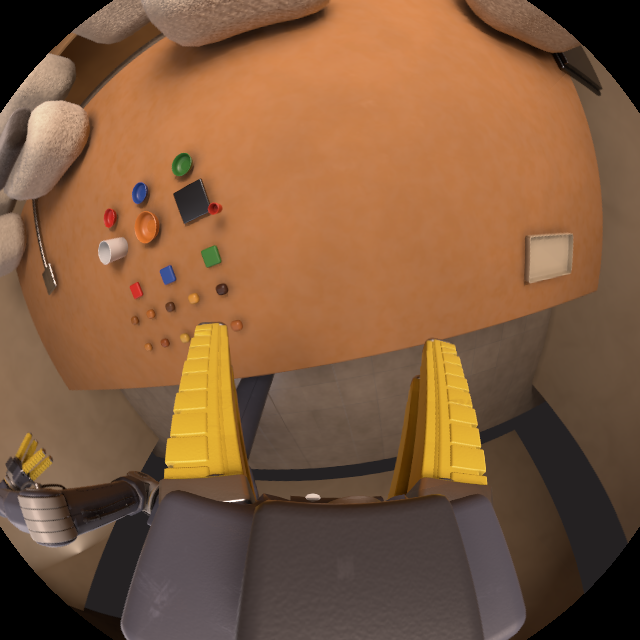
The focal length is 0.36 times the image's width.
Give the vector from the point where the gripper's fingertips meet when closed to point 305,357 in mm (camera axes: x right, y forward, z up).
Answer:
(-50, 575, -93)

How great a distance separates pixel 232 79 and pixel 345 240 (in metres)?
0.599

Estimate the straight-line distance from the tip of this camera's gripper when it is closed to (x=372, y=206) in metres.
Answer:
0.503

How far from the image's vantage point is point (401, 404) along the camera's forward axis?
1880 millimetres

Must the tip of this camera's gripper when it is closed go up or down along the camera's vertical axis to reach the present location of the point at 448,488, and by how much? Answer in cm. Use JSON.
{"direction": "down", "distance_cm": 2.1}

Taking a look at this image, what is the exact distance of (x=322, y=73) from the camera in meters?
0.351

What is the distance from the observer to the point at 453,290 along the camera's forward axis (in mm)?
601

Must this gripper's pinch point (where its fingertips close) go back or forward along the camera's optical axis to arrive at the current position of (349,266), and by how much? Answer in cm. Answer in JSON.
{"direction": "forward", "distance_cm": 44.5}

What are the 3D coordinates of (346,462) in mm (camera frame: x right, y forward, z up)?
(313, 2342, -1684)

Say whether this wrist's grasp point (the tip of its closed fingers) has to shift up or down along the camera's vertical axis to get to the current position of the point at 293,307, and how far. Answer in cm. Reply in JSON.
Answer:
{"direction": "up", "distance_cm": 6.1}

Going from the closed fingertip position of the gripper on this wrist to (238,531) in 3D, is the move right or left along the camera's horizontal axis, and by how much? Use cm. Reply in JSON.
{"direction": "left", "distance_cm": 2.1}

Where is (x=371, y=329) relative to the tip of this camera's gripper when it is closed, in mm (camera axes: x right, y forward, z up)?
(149, 523, -3)

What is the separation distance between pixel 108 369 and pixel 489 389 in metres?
3.044

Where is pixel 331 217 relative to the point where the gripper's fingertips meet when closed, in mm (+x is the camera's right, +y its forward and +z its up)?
(25, 392, 283)

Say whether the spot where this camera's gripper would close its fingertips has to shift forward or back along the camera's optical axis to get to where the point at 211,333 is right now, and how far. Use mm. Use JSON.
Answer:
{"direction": "back", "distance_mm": 27}

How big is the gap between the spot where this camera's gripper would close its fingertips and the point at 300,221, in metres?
0.487

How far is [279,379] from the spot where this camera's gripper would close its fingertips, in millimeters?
1743

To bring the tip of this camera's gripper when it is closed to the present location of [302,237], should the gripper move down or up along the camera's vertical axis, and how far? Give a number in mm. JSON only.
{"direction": "up", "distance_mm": 237}

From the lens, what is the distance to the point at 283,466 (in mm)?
2449

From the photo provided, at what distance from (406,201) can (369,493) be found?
3038mm
